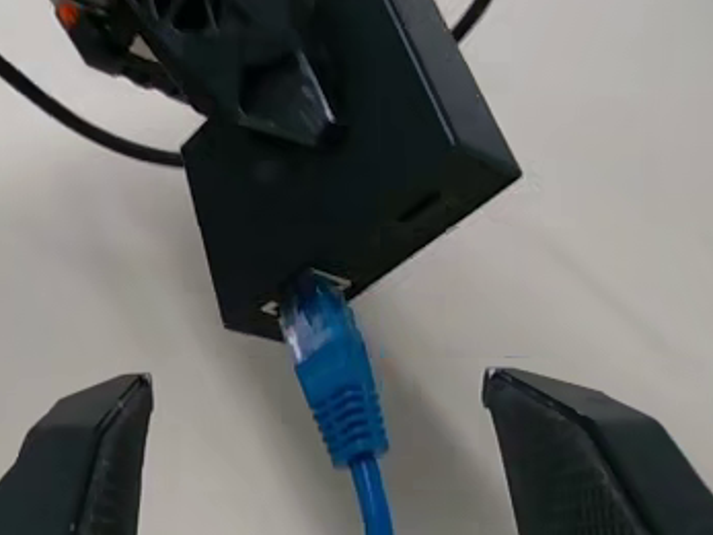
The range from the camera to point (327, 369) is 141 millimetres.
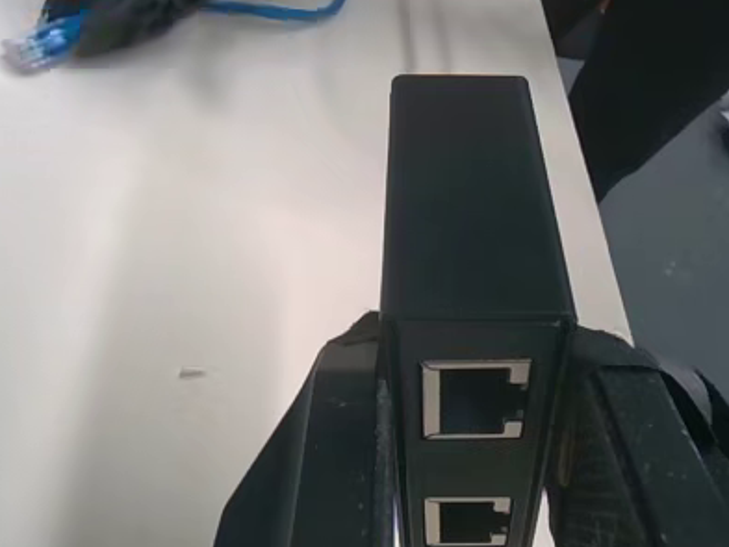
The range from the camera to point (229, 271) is 234 millimetres.
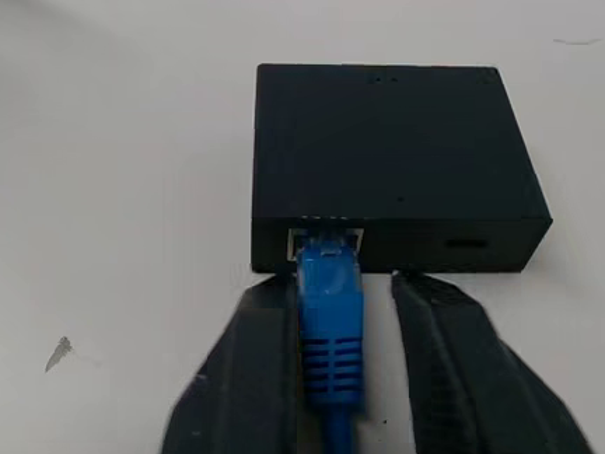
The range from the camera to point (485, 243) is 110 millimetres.
